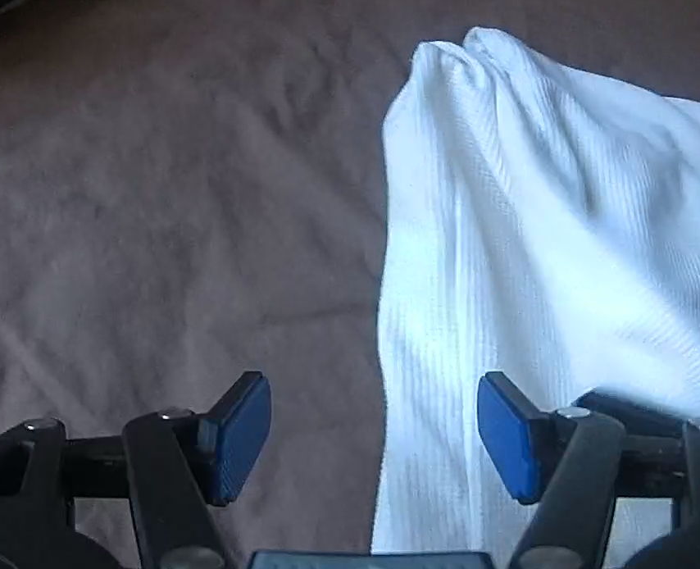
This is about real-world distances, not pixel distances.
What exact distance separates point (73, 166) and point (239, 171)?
2.72 inches

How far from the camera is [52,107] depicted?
0.237 meters

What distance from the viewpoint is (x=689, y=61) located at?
0.465 meters

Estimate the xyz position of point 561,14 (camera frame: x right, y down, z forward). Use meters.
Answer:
(0.156, -0.199, 0.412)

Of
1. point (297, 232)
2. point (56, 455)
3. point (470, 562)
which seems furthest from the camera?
point (297, 232)

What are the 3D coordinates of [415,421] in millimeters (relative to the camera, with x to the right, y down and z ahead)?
(23, 48, 215)

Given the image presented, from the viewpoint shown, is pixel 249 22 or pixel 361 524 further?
pixel 249 22

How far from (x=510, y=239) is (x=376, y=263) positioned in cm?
5.5

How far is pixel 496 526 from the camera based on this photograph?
196mm

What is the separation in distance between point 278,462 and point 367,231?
0.102 m

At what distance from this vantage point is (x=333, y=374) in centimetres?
22.1

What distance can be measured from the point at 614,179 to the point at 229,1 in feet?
0.702

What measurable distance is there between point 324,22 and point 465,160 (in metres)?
0.123

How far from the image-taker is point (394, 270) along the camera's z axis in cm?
24.7

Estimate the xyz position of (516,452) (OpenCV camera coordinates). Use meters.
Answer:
(0.032, 0.033, 0.116)

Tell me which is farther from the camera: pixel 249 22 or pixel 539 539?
pixel 249 22

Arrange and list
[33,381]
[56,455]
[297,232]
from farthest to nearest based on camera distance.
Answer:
1. [297,232]
2. [33,381]
3. [56,455]

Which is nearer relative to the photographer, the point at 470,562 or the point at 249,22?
the point at 470,562

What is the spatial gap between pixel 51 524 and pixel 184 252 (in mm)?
167

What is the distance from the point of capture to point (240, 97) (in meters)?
0.271

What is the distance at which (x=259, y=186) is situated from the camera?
0.822 ft

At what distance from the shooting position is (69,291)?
20.5 centimetres

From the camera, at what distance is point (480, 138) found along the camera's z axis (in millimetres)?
263
